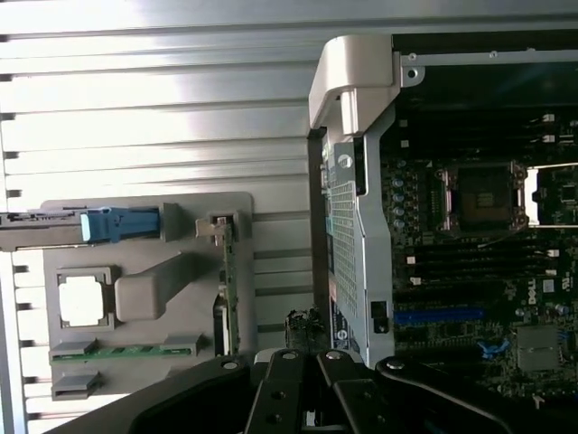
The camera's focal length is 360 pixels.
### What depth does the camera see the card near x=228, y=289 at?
29.4 cm

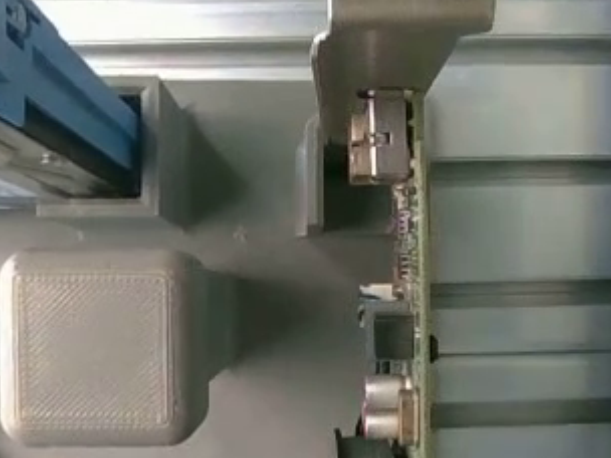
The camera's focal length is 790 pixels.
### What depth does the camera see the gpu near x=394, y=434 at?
14.7 cm

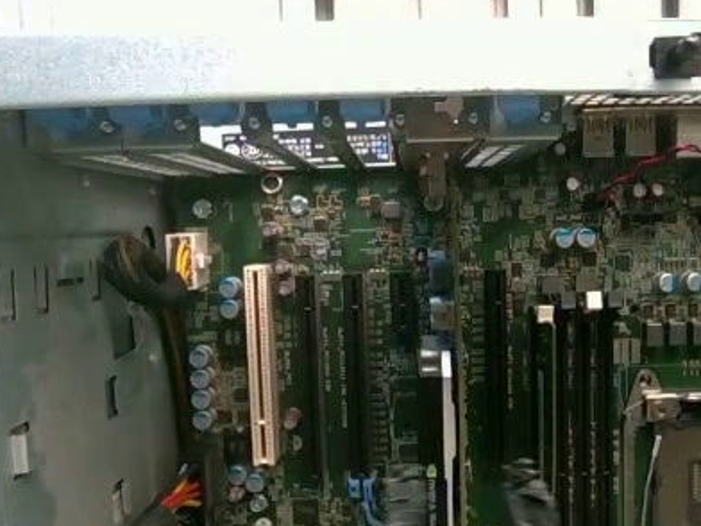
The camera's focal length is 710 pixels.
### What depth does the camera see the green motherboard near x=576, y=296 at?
29.2 cm

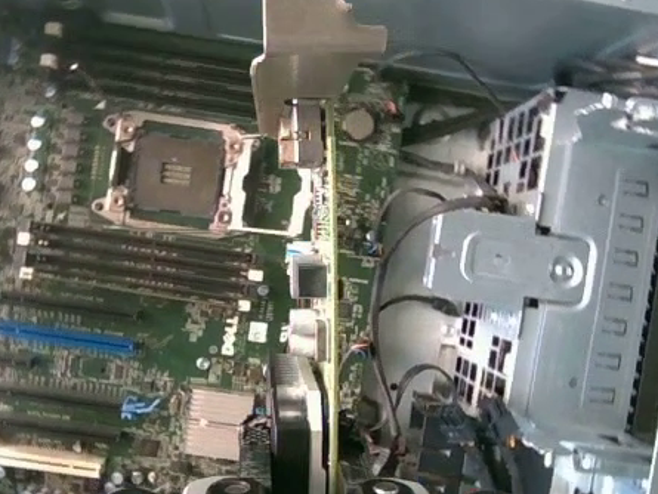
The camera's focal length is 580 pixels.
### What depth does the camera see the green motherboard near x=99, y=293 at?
36.8 cm

